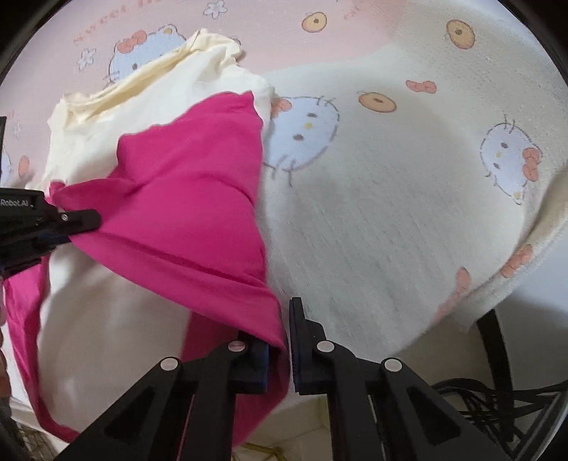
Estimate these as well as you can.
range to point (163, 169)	0.14 m.
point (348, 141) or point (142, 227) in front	Point (142, 227).
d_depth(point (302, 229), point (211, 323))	0.03 m.
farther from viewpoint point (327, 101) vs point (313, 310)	Point (327, 101).
